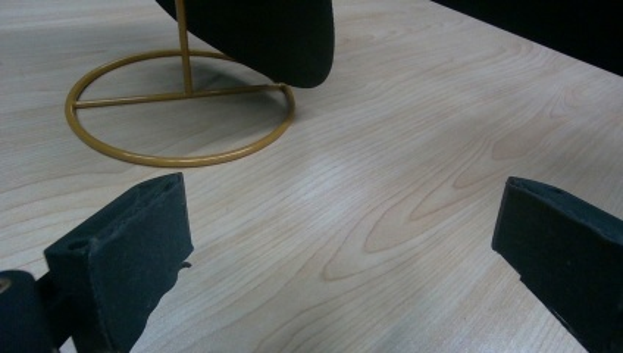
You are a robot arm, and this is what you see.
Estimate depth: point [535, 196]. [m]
The depth is 0.076 m.
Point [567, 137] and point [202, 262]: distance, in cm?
It's about 32.4 cm.
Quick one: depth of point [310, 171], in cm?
Approximately 20.3 cm.
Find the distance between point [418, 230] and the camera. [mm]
It's about 180 mm away.
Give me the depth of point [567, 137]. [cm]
About 28.6 cm from the camera.
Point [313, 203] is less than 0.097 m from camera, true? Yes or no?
No.
